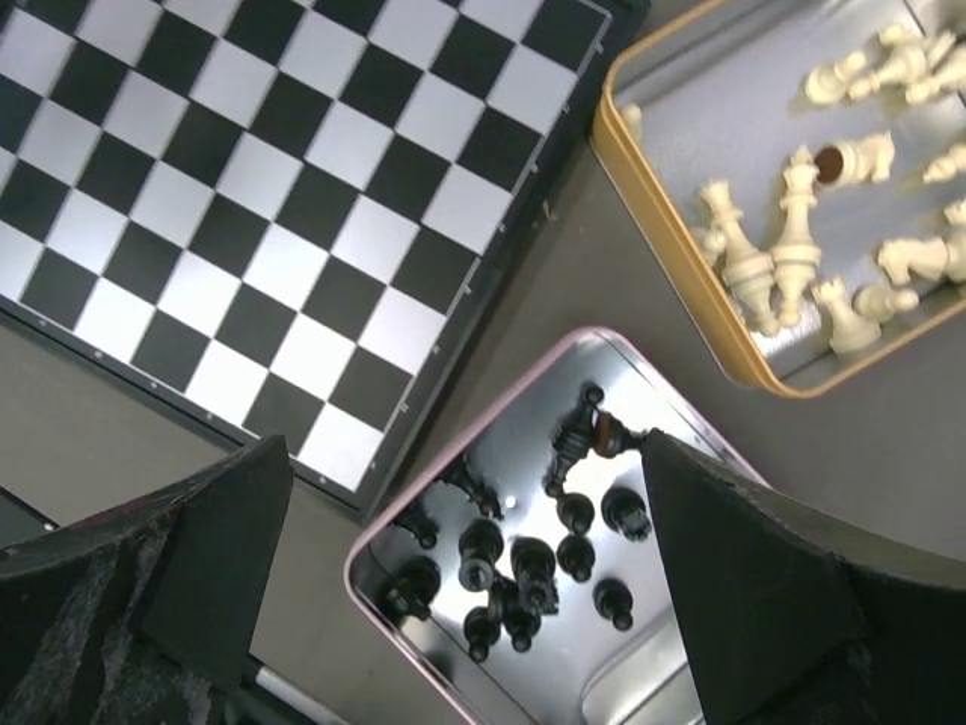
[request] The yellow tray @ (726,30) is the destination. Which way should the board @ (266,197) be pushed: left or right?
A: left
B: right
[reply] B
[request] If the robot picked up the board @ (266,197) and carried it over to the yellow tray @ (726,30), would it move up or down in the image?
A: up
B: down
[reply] A
